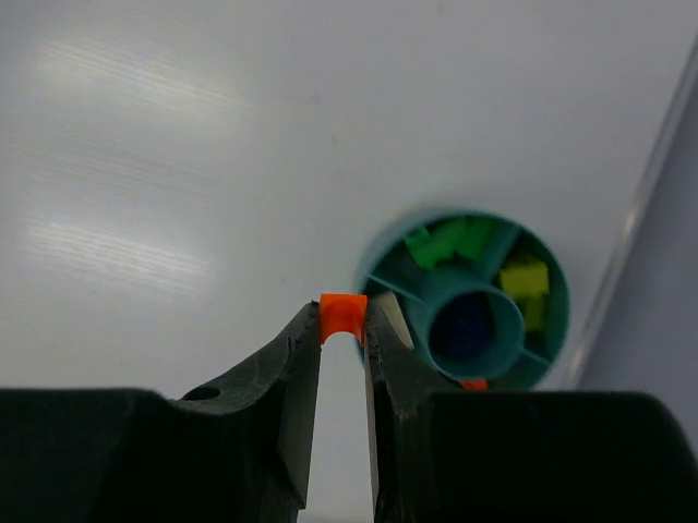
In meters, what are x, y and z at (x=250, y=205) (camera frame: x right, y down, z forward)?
(-0.089, -0.045, 0.353)

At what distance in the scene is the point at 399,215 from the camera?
362 millimetres

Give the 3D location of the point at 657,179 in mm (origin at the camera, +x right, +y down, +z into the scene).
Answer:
(264, -71, 375)

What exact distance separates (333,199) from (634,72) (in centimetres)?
26.9

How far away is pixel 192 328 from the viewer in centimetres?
37.3

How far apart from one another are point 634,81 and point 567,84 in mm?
57

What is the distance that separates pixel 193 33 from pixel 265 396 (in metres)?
0.34

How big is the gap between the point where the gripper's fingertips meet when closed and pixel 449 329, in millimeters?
163

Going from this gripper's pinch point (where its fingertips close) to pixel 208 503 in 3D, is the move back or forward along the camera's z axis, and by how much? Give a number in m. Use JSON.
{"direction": "back", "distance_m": 0.114}

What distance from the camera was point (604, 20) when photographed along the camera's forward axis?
0.34 meters

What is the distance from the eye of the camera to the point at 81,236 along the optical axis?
0.35 meters

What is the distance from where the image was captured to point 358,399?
34 mm

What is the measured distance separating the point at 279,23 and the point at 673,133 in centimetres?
34.2

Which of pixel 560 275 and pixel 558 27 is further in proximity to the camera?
pixel 558 27

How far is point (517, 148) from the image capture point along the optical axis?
35.6 cm

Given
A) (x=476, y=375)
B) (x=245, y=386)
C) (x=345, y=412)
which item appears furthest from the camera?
(x=476, y=375)

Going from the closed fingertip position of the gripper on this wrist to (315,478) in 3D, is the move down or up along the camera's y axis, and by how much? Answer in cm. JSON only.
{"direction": "down", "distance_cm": 2.2}

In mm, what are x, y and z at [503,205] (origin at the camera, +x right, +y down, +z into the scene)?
(124, -46, 365)

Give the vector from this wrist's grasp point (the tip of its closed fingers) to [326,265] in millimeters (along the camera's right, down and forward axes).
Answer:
(-21, -14, 218)

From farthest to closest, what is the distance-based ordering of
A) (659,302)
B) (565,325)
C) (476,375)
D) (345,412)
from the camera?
1. (659,302)
2. (565,325)
3. (476,375)
4. (345,412)

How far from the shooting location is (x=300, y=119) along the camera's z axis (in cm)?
34.1

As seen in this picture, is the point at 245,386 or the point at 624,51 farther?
the point at 624,51

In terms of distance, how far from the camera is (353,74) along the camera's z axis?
0.34 meters

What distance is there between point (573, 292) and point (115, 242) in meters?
0.40

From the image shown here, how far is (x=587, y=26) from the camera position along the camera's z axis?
0.34 meters

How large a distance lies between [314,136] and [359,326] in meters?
0.26

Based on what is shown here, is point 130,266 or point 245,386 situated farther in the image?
point 130,266
